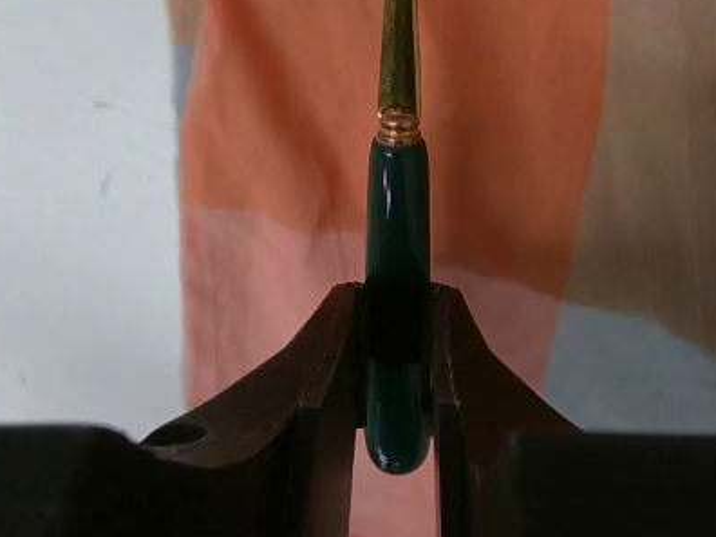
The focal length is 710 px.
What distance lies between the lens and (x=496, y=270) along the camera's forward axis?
15.6 cm

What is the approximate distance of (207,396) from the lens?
219 mm

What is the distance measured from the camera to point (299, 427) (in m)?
0.080

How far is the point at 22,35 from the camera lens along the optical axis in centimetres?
20.8

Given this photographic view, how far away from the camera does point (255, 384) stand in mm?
96

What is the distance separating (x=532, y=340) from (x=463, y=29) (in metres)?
0.070

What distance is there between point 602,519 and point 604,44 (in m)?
0.111

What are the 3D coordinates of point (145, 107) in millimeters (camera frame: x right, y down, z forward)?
(-57, -44, 195)

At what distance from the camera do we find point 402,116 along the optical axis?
4.85 inches

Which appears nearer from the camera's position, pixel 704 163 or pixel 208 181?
pixel 704 163

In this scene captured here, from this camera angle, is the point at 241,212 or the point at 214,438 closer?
the point at 214,438

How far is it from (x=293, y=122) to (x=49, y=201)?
110mm

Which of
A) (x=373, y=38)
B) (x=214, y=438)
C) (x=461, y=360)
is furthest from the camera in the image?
(x=373, y=38)

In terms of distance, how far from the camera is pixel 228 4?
6.16 inches

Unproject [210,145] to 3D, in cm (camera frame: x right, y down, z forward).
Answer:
(-3.6, -3.0, 17.6)

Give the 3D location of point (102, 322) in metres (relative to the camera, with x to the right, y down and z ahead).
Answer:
(-0.084, 0.017, 0.245)

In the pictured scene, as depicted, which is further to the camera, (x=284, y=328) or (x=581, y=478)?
(x=284, y=328)

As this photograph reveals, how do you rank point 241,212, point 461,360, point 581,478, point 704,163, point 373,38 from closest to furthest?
point 581,478
point 461,360
point 704,163
point 373,38
point 241,212

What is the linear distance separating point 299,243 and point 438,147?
0.154 ft

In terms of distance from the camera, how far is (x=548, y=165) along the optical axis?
0.139 metres

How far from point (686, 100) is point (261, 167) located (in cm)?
9.6

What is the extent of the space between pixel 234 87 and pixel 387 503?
0.402ft

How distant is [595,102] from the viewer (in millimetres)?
128
